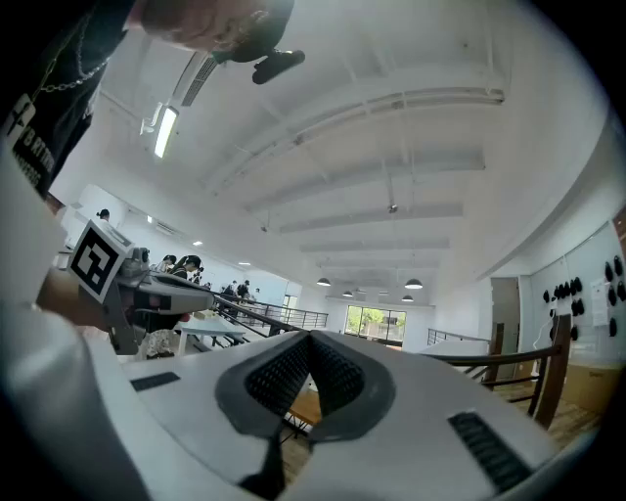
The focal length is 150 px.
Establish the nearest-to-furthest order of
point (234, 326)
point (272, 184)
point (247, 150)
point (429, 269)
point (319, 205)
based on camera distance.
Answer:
point (234, 326)
point (247, 150)
point (272, 184)
point (319, 205)
point (429, 269)

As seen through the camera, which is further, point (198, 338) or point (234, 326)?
point (198, 338)

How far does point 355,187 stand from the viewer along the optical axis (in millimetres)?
2804

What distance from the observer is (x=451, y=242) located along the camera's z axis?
3409 millimetres

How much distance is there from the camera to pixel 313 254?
6.147 meters

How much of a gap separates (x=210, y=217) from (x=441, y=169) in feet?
17.477

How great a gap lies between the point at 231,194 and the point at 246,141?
1.898 metres

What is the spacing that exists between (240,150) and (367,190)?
2530 mm

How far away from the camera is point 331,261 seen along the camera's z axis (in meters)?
6.368

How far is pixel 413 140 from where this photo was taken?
62.41 inches

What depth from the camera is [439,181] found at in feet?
6.802

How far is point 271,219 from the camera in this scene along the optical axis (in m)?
4.633

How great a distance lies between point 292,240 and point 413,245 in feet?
13.799

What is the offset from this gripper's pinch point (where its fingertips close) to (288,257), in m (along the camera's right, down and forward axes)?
(-0.971, 0.032, 5.627)

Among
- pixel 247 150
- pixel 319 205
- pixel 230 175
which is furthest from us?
pixel 319 205

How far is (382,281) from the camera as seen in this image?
20.867ft

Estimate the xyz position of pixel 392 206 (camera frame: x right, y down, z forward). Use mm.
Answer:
(1208, -741, 2038)

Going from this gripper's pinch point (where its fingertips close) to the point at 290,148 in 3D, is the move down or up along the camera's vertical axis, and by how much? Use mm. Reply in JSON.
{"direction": "up", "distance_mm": 1668}

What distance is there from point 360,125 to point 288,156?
51.43 inches

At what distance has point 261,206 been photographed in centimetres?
380.2

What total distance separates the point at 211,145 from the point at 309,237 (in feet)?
12.843

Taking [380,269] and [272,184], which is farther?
[380,269]

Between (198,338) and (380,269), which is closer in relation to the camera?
(198,338)

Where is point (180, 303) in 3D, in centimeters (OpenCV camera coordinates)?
(-20.1, 7.3, 17.5)

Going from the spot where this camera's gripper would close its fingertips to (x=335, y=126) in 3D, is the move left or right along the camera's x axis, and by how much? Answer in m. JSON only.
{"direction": "right", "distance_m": 0.290}

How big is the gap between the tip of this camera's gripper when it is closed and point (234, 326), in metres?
2.189

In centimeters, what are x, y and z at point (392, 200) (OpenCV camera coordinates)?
(125.1, -87.5, 209.1)
